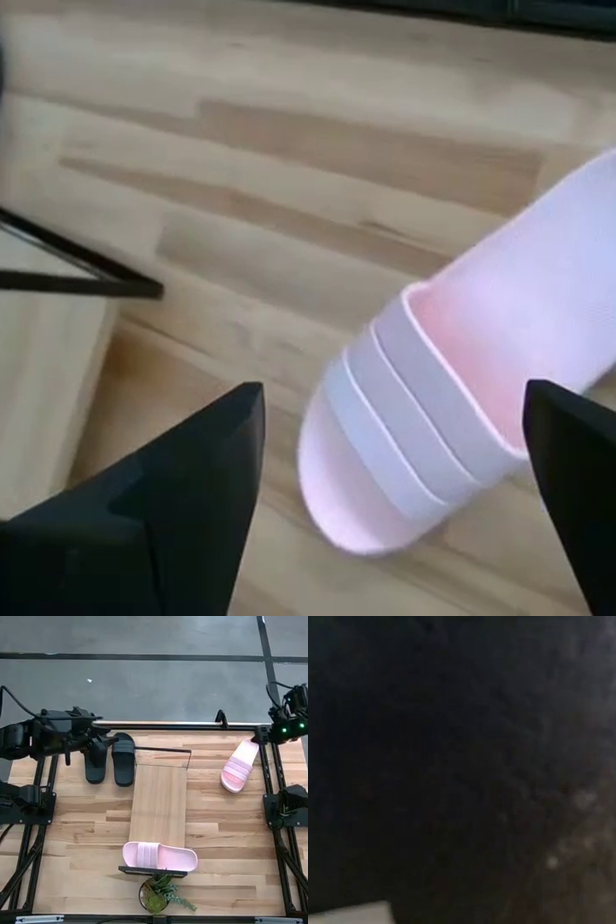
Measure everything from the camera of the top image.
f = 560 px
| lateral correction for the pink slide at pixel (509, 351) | right |
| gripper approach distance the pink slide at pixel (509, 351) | 15.5 cm |
